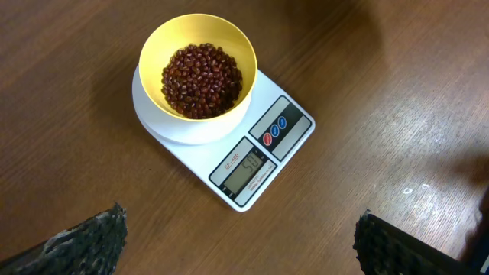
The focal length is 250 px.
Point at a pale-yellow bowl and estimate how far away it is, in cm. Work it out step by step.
Location: (195, 29)
Edge pixels: (139, 67), (257, 67)
Apparent size = 257 - 139 = 118 px
Physical size ~ 12.0 cm
Distance from the camera = focal length * physical size / apparent size = 250 * 12.0 / 118 = 25.4 cm
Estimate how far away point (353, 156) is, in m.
0.335
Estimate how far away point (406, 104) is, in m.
0.357
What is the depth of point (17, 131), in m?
0.310
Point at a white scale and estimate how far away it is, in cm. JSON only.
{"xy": [243, 155], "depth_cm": 30.4}
